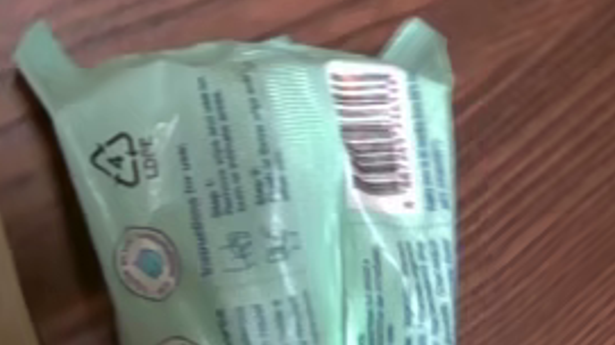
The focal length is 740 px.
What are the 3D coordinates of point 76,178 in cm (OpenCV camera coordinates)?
(-3.8, 0.1, 12.4)

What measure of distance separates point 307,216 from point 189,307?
0.079 ft

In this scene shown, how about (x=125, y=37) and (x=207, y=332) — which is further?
(x=125, y=37)

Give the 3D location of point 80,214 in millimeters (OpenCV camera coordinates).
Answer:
(-42, 8, 139)

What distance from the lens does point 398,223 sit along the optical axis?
0.130 metres

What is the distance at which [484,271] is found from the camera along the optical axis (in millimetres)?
170

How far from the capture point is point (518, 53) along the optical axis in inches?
6.92

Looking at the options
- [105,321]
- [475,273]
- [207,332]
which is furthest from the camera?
[475,273]

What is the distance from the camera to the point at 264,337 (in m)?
0.118

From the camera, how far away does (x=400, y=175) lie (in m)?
0.132

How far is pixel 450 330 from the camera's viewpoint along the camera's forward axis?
0.131m

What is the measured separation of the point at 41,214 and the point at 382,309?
64 mm

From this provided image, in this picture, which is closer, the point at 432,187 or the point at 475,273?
the point at 432,187

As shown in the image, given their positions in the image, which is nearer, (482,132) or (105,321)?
(105,321)

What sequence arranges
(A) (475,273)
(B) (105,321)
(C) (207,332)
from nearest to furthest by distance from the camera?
(C) (207,332), (B) (105,321), (A) (475,273)

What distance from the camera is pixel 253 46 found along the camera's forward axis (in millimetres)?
144

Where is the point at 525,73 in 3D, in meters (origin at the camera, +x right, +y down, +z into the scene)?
(0.053, -0.024, 0.176)

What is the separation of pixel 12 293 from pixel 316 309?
5.6 centimetres

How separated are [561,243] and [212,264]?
3.84 inches

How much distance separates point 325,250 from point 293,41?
51 millimetres

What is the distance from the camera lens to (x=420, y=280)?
5.07 inches

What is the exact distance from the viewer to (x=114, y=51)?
0.143 metres
